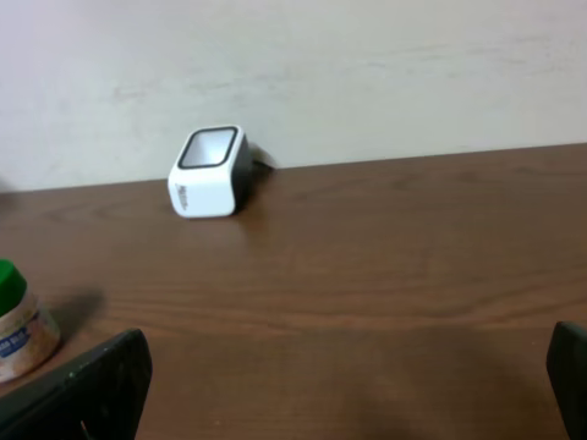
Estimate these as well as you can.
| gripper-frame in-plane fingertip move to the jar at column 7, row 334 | 0.260 m to the left, then 0.137 m down. |
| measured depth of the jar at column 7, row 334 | 0.304 m. |
